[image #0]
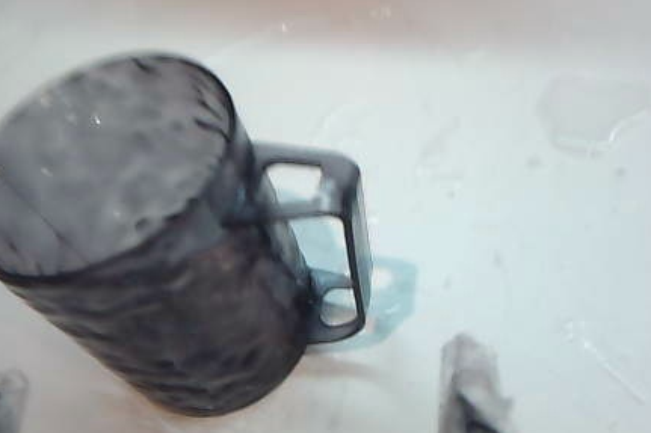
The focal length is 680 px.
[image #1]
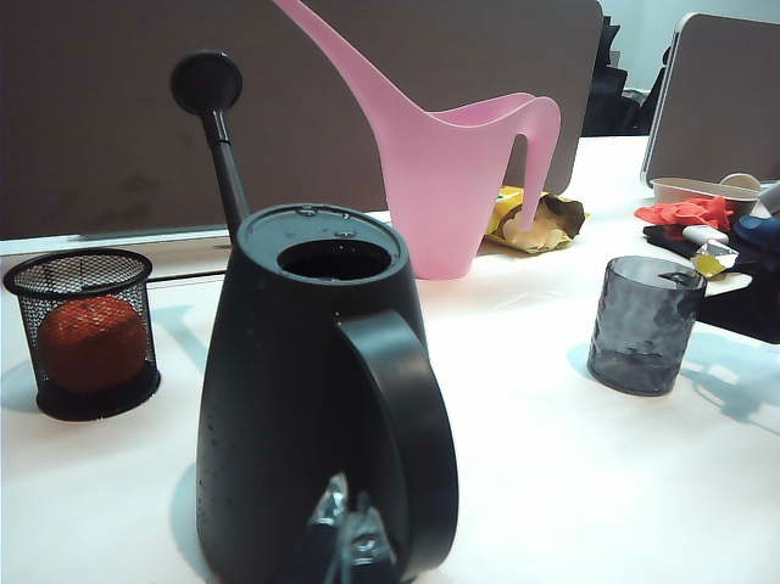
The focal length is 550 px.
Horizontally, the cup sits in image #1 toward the right.
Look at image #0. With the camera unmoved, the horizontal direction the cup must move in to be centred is right.
